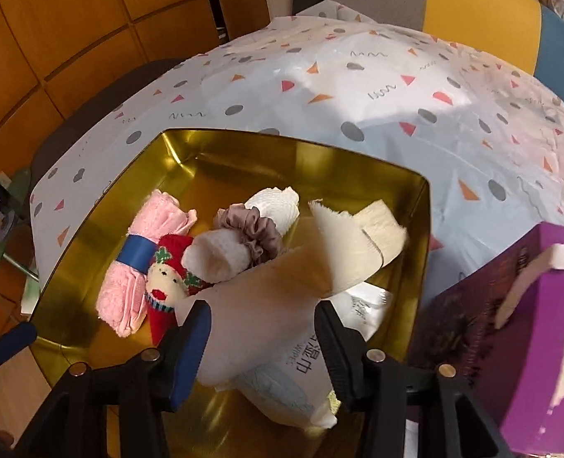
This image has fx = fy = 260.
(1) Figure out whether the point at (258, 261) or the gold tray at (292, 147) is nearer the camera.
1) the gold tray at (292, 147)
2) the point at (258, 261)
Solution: 2)
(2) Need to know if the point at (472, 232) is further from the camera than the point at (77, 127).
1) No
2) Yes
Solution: 1)
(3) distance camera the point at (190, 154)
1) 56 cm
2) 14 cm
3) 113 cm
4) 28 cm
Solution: 4)
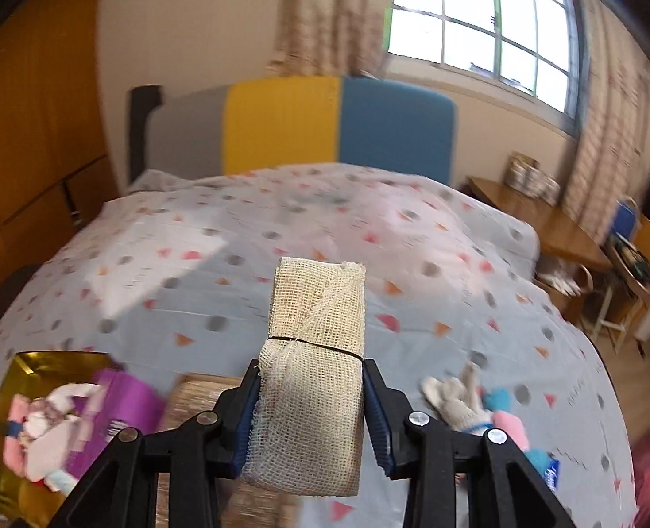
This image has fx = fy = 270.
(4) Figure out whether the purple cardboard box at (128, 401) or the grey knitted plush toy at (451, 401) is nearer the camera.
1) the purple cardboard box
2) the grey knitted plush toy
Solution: 1)
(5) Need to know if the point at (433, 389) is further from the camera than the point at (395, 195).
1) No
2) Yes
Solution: 1)
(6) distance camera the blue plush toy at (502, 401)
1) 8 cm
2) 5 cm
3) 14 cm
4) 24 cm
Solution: 4)
